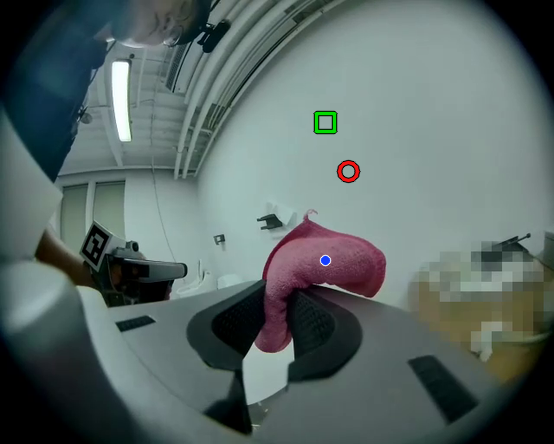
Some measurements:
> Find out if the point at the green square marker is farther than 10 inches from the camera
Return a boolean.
True
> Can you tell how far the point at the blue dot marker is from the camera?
About 3.4 inches.
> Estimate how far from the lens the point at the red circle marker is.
22.4 inches from the camera.
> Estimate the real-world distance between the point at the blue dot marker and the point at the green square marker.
Estimated: 31.5 inches.
